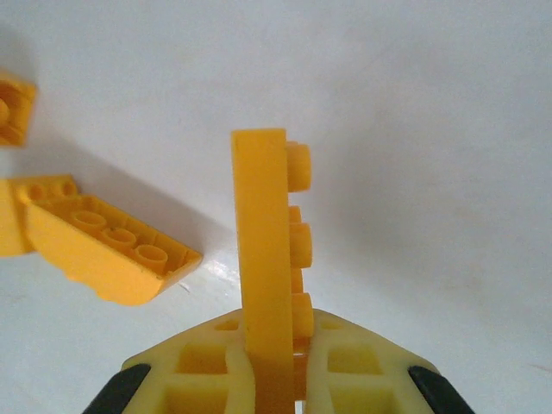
Of the yellow-orange lego at (271,166) and the yellow lego at (18,92), the one sitting further away is the yellow lego.
Based on the photo, the length of the yellow-orange plastic brick at (104,249) is estimated at 6 centimeters.
Judging by eye, the yellow-orange plastic brick at (104,249) is 12 centimeters from the camera.
